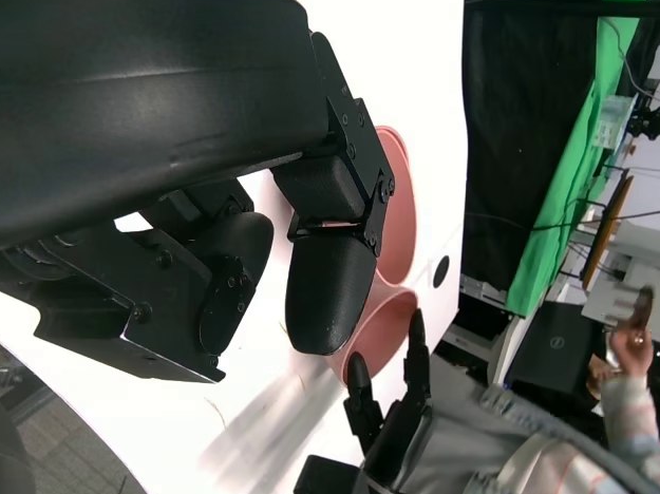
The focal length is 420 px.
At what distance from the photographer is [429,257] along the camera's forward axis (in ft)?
2.102

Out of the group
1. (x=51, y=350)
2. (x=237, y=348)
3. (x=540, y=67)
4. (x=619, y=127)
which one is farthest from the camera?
(x=619, y=127)

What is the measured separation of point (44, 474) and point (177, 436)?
859 millimetres

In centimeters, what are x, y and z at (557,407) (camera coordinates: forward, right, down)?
(145.4, 80.2, 57.0)

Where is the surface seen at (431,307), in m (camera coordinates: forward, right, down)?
(0.727, 0.177, 0.106)

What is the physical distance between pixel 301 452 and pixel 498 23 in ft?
2.592

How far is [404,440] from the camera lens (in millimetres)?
375

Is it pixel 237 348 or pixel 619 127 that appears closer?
pixel 237 348

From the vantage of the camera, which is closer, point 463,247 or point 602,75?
point 602,75

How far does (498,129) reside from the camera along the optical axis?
882mm

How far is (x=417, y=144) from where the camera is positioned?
49.5 cm

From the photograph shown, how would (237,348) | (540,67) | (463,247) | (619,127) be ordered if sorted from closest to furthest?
(237,348)
(540,67)
(619,127)
(463,247)

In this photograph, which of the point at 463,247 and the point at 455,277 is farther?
the point at 463,247

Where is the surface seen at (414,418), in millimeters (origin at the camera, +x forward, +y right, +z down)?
(386, 78, 160)

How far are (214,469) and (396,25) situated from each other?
440 mm

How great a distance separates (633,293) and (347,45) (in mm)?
1428

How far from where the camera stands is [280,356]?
15.97 inches

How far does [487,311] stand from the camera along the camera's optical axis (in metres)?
1.447

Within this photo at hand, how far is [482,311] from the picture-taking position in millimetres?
1463

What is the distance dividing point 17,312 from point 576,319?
1.598 meters

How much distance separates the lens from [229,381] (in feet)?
1.168

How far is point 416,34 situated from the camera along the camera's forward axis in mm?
417

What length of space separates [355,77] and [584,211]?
3.597ft
